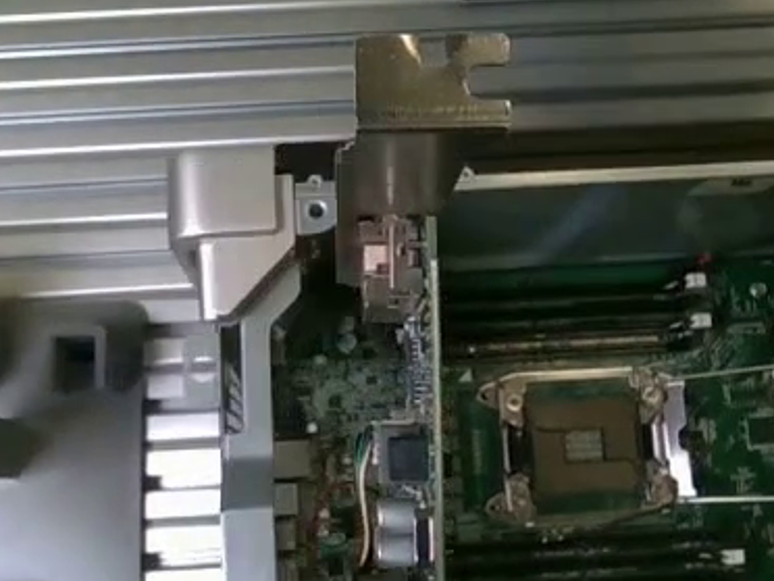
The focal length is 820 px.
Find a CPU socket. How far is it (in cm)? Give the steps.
Location: (581, 448)
Opposite edges: (504, 450), (657, 433)
Size in pixels = sqrt((657 - 504)^2 + (450 - 433)^2) = 154 px
Actual size ≈ 7.7 cm
Depth = focal length * actual size / size in pixels = 820 * 7.7 / 154 = 41.0 cm
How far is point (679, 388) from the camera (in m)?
0.40
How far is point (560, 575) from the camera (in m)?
0.40
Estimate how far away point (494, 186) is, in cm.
27.3
